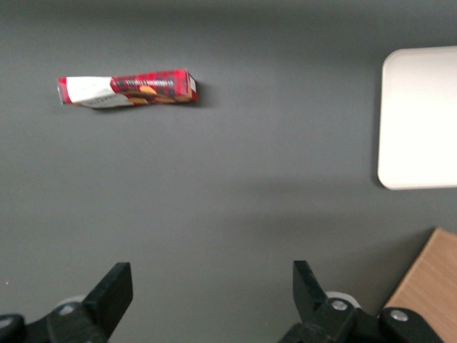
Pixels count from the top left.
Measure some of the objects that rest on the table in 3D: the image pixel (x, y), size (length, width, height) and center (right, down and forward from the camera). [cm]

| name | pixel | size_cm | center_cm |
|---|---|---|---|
| red cookie package | [176, 86] | [22.1, 4.9, 10.5] | [-16.8, -14.2, 49.5] |

